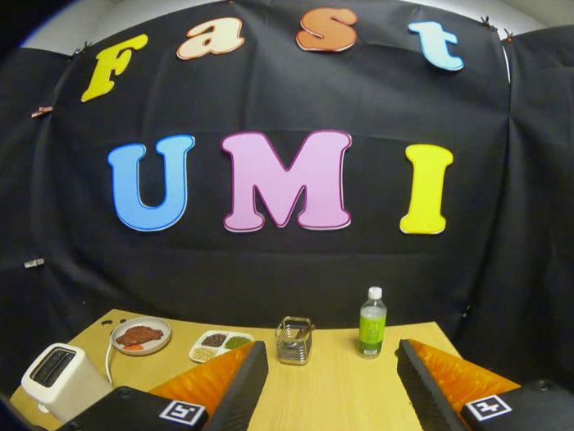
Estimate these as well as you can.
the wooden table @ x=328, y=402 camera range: 42.2 centimeters
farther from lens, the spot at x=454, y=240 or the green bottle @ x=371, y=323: the spot at x=454, y=240
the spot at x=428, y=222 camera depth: 77.5 centimeters
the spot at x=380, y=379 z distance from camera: 47.7 centimeters
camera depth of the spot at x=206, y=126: 76.3 centimeters
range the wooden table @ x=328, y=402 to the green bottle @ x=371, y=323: 23.6 centimeters
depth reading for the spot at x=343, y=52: 71.0 centimeters
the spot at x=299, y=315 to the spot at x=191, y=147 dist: 70.5 centimeters
